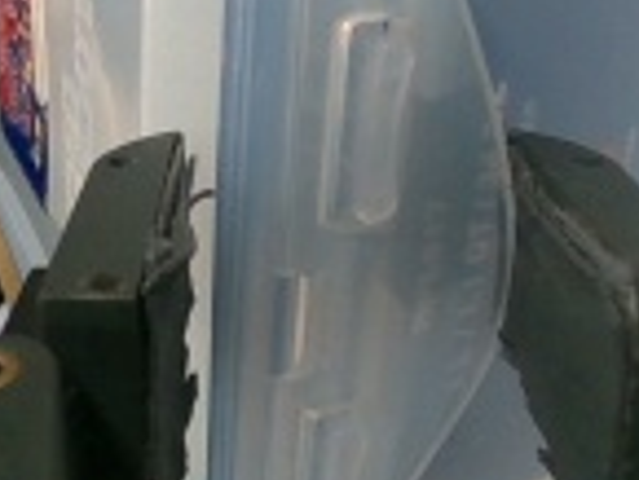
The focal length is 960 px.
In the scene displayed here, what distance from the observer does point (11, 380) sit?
0.069 meters

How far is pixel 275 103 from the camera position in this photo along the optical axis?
0.291 feet

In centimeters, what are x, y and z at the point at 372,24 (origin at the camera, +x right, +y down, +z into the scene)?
(0.5, -2.0, 8.9)

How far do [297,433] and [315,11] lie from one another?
0.157 ft

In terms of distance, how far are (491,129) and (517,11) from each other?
14mm

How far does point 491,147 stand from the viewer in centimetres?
10.6

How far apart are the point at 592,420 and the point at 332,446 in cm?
3.7

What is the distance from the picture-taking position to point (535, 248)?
0.313 ft

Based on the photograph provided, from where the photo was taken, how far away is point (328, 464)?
114 millimetres

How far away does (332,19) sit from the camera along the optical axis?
8.7 cm

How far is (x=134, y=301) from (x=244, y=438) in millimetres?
35

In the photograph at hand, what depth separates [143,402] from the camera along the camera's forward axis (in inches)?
2.99

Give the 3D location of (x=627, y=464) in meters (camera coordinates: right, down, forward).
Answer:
(0.025, 0.018, 0.081)

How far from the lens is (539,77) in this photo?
0.116 meters

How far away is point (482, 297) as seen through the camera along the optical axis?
11.8cm

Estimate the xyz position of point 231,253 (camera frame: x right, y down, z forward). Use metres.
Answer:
(-0.009, 0.001, 0.095)
